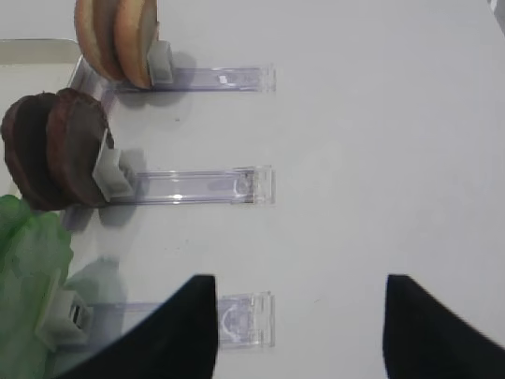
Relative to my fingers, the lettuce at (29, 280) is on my left.
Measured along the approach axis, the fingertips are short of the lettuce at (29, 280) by 10.9 cm.
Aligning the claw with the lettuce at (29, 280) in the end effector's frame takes 14.3 cm left and 5.6 cm down.
